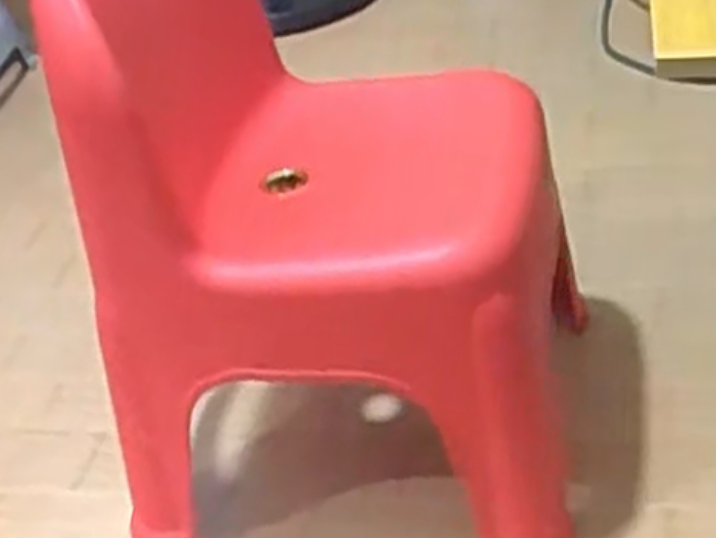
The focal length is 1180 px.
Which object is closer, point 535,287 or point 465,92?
point 465,92

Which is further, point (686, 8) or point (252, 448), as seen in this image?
point (252, 448)

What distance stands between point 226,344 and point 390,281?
148 millimetres

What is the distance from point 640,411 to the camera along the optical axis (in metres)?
1.13

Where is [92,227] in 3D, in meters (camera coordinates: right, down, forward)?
(-0.215, -0.034, 0.967)

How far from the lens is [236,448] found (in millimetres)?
1239

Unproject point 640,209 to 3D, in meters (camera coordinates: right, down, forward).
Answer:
(0.338, -0.071, 1.395)

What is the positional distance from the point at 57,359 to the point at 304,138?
398 millimetres

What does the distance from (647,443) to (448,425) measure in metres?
0.28

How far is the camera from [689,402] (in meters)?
1.23

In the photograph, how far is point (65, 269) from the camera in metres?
1.47

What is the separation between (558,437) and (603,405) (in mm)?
58

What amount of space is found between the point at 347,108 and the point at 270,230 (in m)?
0.18

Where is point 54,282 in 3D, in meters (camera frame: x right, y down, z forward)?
(-0.370, 0.016, 1.459)

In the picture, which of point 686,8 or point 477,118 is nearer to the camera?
point 686,8

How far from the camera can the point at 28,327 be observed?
143.5 centimetres

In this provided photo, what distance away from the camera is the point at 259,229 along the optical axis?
4.250ft

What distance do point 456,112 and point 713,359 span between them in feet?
1.34

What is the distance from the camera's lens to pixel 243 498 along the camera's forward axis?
48.28 inches

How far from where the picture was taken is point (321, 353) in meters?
0.95

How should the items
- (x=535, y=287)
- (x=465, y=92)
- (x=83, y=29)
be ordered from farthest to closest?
(x=535, y=287) > (x=465, y=92) > (x=83, y=29)

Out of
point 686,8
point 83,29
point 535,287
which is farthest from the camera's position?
point 535,287

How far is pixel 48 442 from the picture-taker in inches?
50.34
